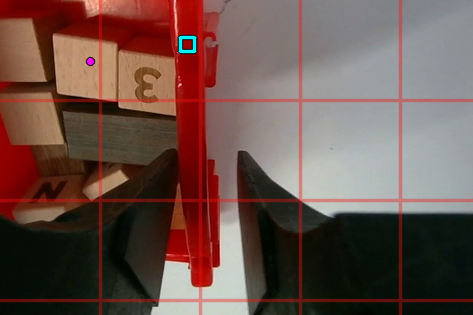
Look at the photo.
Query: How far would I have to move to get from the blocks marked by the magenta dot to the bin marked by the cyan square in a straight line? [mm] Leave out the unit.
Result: 71
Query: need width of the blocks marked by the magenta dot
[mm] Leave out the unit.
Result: 30
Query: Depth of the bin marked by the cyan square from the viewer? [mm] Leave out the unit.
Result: 103
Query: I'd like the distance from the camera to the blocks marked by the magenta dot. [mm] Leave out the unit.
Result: 153
